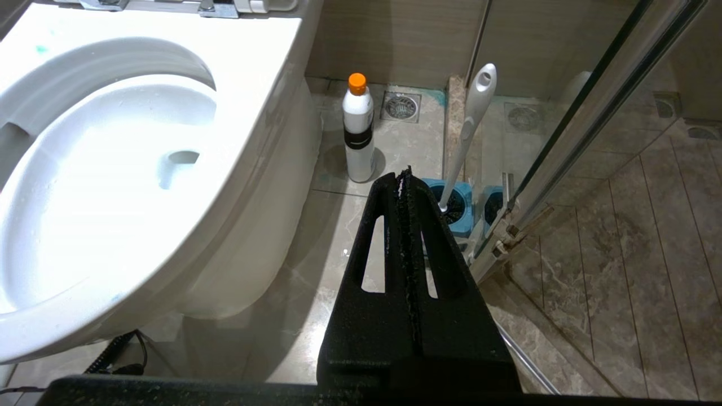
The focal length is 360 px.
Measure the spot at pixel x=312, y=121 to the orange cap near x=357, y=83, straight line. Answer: Approximately 210 mm.
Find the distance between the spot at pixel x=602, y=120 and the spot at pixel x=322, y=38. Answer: Approximately 756 mm.
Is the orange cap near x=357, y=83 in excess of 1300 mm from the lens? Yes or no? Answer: No.
